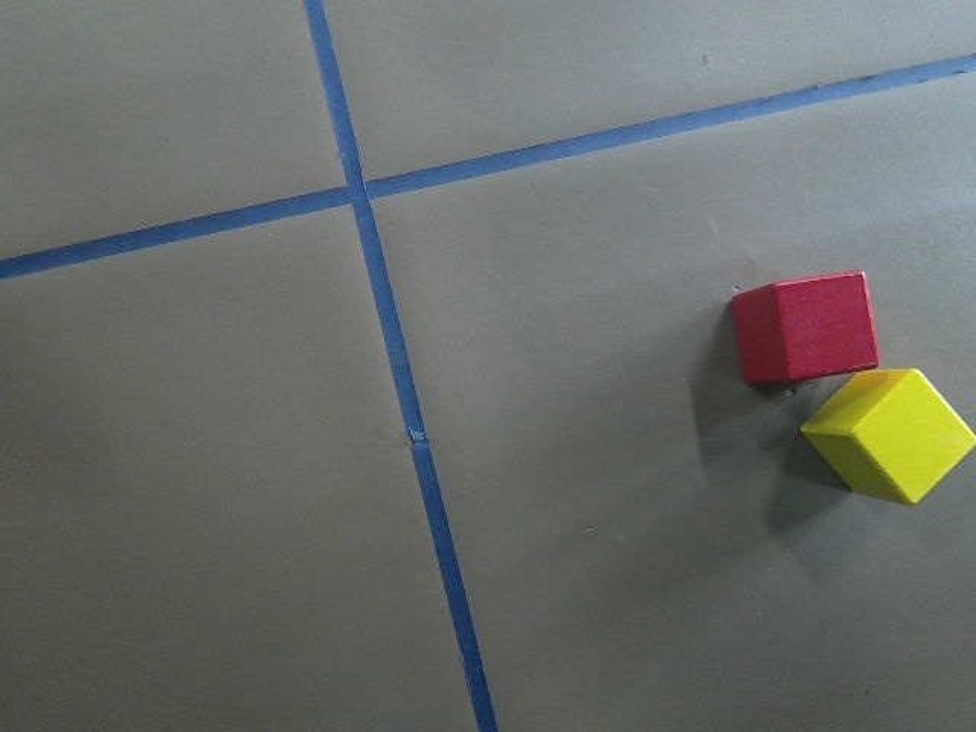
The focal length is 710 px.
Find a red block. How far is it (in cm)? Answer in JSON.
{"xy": [801, 328], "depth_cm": 34.2}
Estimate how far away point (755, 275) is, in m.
0.394
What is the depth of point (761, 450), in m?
0.389
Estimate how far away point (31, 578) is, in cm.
35.1
